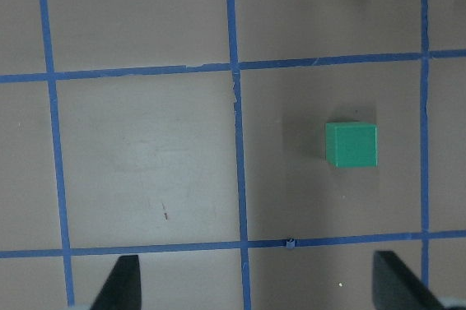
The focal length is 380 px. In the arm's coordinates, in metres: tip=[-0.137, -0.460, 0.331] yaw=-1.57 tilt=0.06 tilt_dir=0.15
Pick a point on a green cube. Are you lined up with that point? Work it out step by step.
Green cube: at (350, 140)
Where the gripper would land: (237, 154)
Gap right in the image ≈ 0.131 m
Gap up in the image ≈ 0.020 m
Image right, in the arm's axes = (cos(yaw), sin(yaw)) = (cos(-1.57), sin(-1.57)) = (0.001, -1.000)
Image up, in the arm's axes = (-sin(yaw), cos(yaw)) = (1.000, 0.001)
Move = gap right * image right + gap up * image up = 0.131 * (0.001, -1.000) + 0.020 * (1.000, 0.001) = (0.020, -0.131) m
New position = tip + move = (-0.137, -0.460) + (0.020, -0.131) = (-0.117, -0.591) m
Length of the move = sqrt(0.020^2 + (-0.131)^2) = 0.133 m
Lined up (within 0.02 m)? 0.133 >= 0.02, so no
